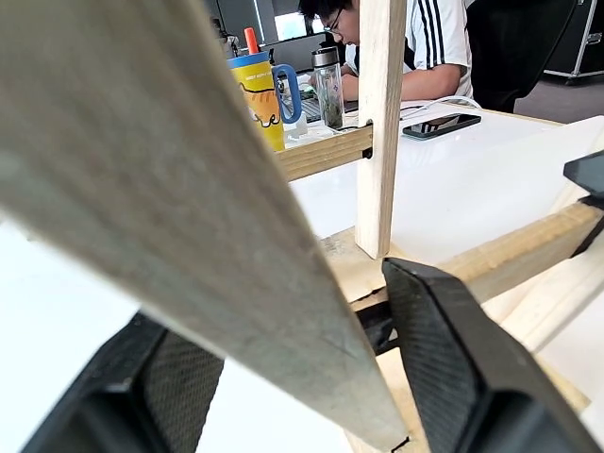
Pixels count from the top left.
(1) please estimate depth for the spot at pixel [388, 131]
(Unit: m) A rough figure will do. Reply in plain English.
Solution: The spot at pixel [388, 131] lies at roughly 0.22 metres from the camera.
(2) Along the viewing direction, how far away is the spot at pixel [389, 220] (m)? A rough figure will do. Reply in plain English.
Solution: Along the camera's viewing axis, the spot at pixel [389, 220] is 0.27 metres out.
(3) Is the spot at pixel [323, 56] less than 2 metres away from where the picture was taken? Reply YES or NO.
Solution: YES.
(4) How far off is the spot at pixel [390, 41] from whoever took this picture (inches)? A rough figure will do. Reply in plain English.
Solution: From the lens, the spot at pixel [390, 41] is about 8 inches away.
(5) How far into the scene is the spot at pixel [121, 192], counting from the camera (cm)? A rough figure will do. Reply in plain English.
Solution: The range from the camera to the spot at pixel [121, 192] is 4 centimetres.
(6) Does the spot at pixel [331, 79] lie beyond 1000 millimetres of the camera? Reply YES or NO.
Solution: NO.
